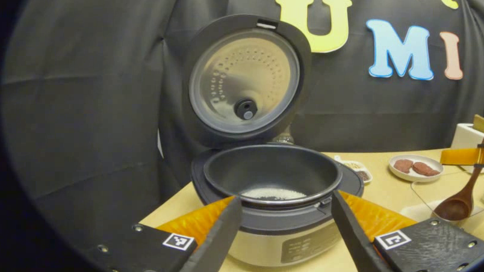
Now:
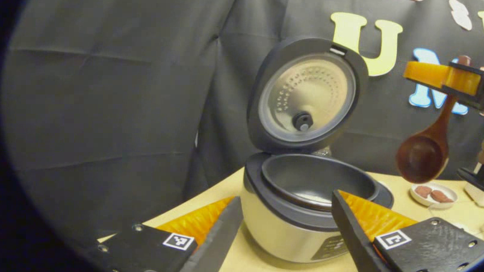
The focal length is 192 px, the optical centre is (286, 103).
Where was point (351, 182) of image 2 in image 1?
[315, 170]
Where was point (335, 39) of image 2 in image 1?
[281, 22]
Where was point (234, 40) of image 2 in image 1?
[179, 38]
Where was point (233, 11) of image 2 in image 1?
[175, 9]
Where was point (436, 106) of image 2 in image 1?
[399, 75]
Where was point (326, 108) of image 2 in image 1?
[270, 90]
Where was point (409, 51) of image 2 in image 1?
[361, 23]
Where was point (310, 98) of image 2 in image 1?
[249, 82]
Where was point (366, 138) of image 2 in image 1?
[332, 119]
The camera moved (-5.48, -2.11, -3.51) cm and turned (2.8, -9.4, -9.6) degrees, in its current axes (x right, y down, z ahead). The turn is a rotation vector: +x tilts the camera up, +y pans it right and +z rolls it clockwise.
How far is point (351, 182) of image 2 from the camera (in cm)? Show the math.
Same point in image 1: (315, 170)
Lens distortion: too large to triangulate
Depth ≈ 36.8 cm
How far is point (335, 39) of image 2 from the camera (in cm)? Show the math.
Same point in image 1: (281, 22)
Lens distortion: too large to triangulate
Depth ≈ 84.0 cm
